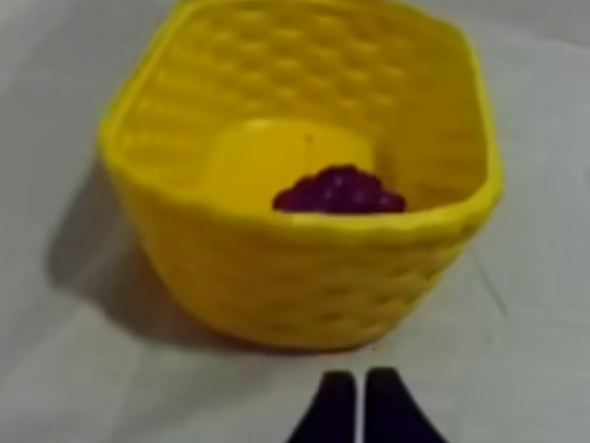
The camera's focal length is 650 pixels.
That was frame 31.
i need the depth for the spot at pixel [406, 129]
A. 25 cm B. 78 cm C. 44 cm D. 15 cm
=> C. 44 cm
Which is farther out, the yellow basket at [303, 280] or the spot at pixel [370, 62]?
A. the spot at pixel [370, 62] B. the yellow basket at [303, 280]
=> A. the spot at pixel [370, 62]
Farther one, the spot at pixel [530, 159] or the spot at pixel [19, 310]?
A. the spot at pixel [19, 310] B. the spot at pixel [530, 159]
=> B. the spot at pixel [530, 159]
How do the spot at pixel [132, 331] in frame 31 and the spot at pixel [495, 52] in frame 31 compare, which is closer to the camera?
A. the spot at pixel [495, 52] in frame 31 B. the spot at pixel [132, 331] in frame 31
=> B. the spot at pixel [132, 331] in frame 31
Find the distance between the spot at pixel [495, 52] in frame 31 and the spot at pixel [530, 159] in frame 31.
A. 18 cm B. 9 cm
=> A. 18 cm
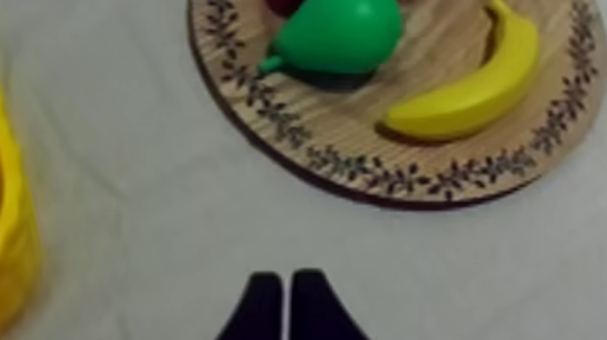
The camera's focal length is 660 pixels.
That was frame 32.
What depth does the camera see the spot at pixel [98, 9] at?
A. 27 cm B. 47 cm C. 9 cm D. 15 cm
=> B. 47 cm
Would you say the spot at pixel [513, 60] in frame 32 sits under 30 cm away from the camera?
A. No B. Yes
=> A. No
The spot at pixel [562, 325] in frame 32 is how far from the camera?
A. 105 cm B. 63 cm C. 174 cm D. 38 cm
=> D. 38 cm
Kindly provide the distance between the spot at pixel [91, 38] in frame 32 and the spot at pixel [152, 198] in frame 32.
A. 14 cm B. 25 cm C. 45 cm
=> A. 14 cm
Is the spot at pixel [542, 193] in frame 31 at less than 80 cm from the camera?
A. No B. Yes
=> B. Yes
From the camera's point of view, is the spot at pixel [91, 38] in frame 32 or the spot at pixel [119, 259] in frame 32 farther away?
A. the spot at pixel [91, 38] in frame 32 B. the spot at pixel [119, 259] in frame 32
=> A. the spot at pixel [91, 38] in frame 32
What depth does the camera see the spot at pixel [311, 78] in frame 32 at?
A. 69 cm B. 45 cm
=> B. 45 cm
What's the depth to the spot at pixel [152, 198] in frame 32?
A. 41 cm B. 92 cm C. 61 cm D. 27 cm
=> A. 41 cm
